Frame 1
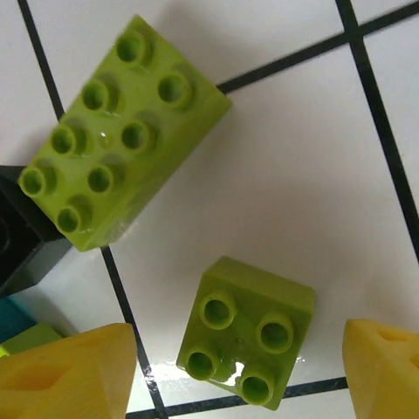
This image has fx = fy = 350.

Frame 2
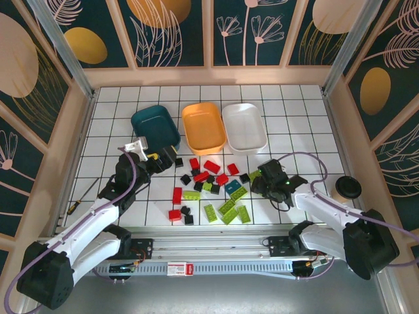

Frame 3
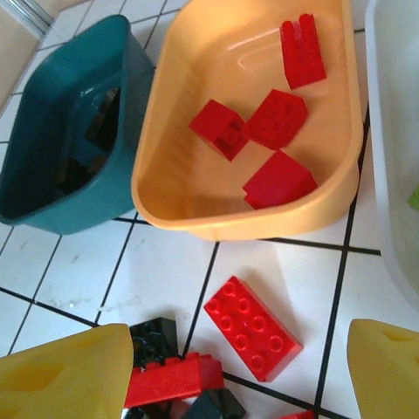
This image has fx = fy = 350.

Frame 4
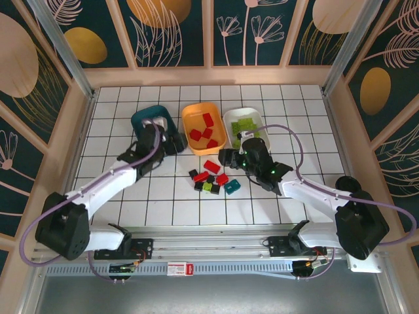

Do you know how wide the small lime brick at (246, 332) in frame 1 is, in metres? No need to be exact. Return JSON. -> {"answer_m": 0.03}
